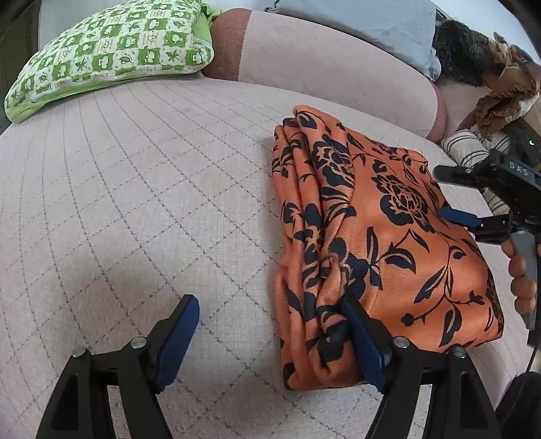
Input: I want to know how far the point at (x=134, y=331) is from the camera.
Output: 3.8 inches.
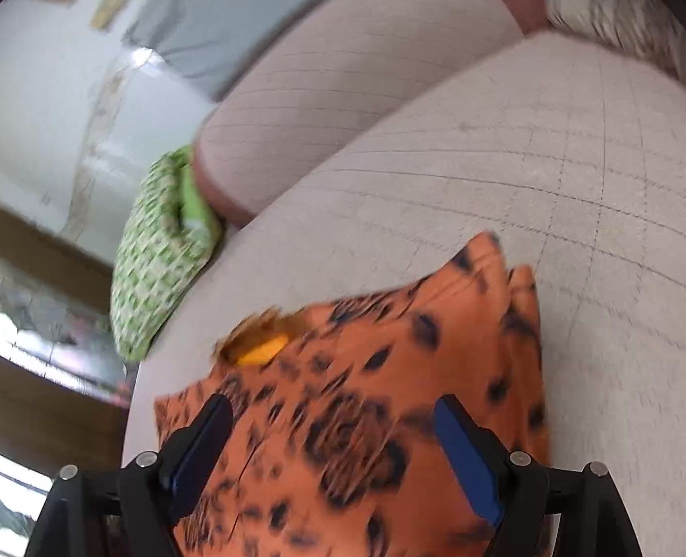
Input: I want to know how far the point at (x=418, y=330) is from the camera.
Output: 7.1 inches.
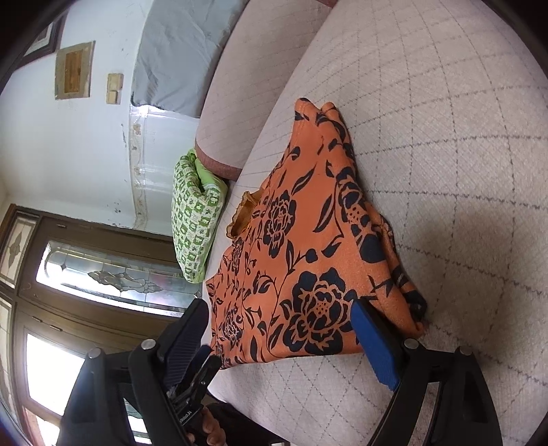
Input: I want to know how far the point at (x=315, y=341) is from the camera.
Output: 5.4 inches.
